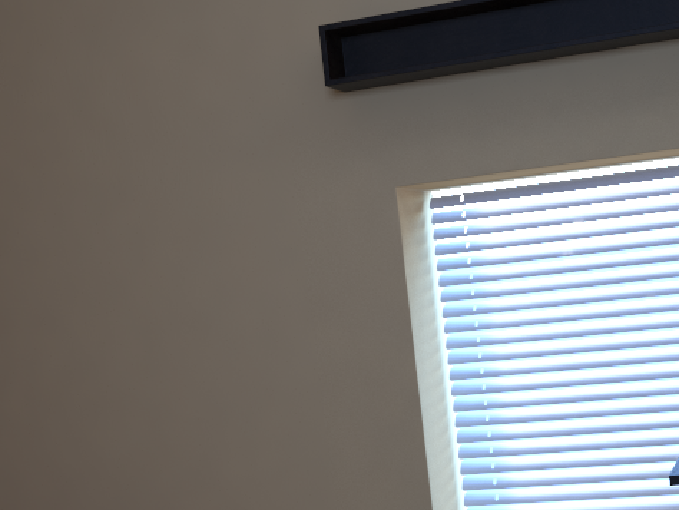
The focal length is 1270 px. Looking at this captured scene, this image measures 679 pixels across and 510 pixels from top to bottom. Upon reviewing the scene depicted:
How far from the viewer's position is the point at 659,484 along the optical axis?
460cm

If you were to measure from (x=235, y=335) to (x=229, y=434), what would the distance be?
37 cm

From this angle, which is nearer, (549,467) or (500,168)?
(500,168)

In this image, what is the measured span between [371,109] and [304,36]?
1.24ft

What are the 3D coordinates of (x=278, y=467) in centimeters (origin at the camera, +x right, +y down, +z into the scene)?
(-22, 79, 472)

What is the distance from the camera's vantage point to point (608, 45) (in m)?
4.19

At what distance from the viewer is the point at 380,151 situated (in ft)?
15.0

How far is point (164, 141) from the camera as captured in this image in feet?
15.9

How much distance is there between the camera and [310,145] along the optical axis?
4.66 meters

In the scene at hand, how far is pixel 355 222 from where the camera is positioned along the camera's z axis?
4.60 meters

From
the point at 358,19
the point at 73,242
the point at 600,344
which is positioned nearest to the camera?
the point at 358,19

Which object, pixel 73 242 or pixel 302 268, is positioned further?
pixel 73 242

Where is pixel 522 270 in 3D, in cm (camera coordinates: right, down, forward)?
(69, 6, 476)

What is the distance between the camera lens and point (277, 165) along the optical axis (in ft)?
15.4

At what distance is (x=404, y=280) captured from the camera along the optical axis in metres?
4.54

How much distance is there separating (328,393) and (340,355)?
144 millimetres

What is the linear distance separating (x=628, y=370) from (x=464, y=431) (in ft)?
2.20

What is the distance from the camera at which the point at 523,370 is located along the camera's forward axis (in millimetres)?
4754

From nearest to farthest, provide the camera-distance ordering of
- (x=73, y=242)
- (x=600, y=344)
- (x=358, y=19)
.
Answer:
(x=358, y=19)
(x=600, y=344)
(x=73, y=242)

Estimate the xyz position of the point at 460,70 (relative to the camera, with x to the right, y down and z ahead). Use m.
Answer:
(0.42, -0.64, 4.40)

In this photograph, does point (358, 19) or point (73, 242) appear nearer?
point (358, 19)

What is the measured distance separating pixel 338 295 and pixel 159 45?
1191 millimetres

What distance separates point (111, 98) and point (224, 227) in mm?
692
